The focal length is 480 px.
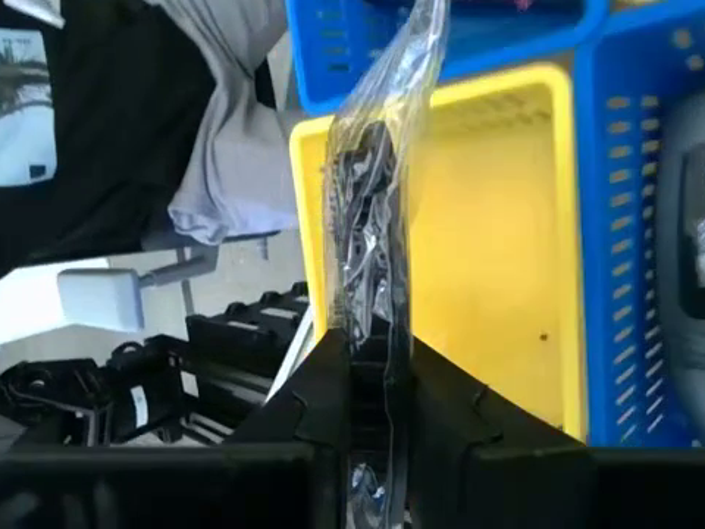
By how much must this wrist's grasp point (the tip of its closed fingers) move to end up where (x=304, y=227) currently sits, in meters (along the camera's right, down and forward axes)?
(-0.024, -0.036, 0.099)

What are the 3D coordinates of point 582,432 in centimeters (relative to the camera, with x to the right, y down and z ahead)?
(7.0, 5.1, 14.9)

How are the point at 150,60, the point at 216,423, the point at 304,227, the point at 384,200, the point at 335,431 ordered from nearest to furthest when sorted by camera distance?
the point at 335,431 → the point at 384,200 → the point at 304,227 → the point at 216,423 → the point at 150,60

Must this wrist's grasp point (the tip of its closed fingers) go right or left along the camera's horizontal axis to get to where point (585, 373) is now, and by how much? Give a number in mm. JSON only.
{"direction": "right", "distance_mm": 67}

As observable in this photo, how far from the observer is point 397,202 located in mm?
92

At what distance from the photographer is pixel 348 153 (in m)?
0.096

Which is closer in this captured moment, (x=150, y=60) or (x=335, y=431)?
(x=335, y=431)

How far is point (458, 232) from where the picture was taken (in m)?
0.227

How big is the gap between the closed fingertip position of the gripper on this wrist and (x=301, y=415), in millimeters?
45

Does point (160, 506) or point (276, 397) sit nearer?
point (160, 506)

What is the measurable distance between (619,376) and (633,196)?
0.181ft

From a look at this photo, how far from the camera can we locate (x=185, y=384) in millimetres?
413

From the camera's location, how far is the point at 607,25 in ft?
0.404

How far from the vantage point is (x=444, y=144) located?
0.221 meters

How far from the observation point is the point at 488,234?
218 millimetres

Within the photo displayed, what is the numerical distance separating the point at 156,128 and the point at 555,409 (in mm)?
604

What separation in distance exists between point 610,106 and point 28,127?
2.022 ft

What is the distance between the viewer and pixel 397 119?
3.64 inches

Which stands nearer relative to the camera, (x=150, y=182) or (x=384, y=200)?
(x=384, y=200)

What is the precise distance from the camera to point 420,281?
9.62 inches

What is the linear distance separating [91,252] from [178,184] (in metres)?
0.198

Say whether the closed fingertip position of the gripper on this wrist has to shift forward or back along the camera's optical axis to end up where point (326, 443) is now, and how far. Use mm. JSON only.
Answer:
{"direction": "back", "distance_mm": 52}

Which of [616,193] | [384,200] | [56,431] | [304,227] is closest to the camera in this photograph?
[384,200]

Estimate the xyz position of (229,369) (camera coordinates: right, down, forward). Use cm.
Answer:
(-9.5, 8.1, 36.1)

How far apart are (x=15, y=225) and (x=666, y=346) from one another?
0.658m

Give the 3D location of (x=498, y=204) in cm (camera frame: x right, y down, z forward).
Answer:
(6.3, -2.6, 21.2)

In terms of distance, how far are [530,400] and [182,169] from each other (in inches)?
23.31
